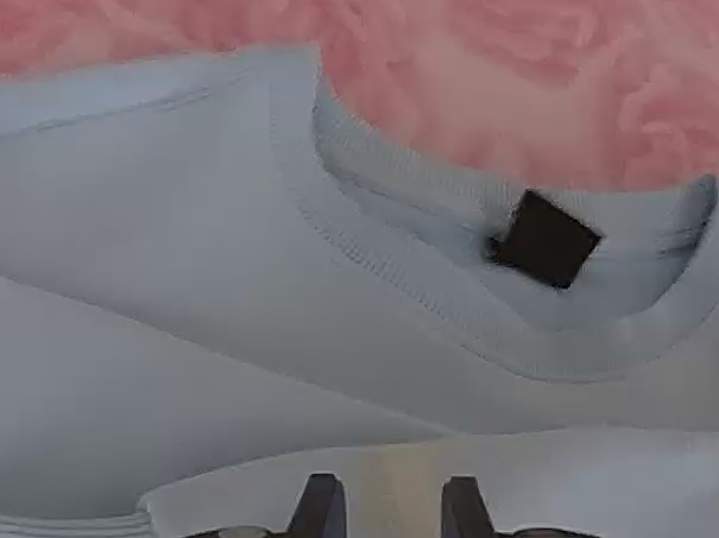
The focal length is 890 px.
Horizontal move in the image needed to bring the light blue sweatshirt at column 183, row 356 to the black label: right.
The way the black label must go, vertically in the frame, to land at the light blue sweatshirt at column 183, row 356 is down.
